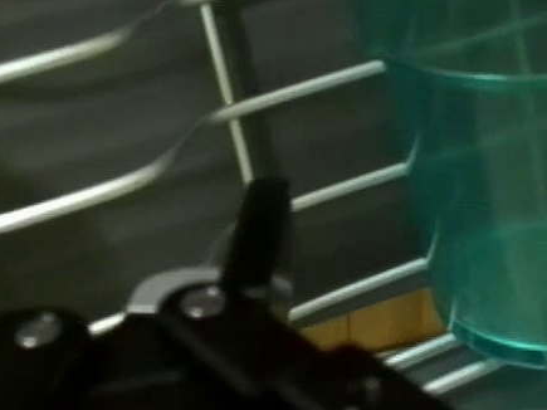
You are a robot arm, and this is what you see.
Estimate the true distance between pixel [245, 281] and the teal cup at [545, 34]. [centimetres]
Just about 9.0 centimetres.

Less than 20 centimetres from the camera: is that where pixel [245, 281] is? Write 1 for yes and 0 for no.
1

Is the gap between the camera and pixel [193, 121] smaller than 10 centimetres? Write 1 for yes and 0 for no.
0

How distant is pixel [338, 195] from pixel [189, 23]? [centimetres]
Approximately 6.2 centimetres.

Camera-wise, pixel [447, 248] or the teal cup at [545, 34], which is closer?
That's the teal cup at [545, 34].

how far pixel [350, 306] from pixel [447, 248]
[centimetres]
Around 5.7 centimetres.

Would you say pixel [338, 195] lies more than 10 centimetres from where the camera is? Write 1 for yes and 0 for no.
1

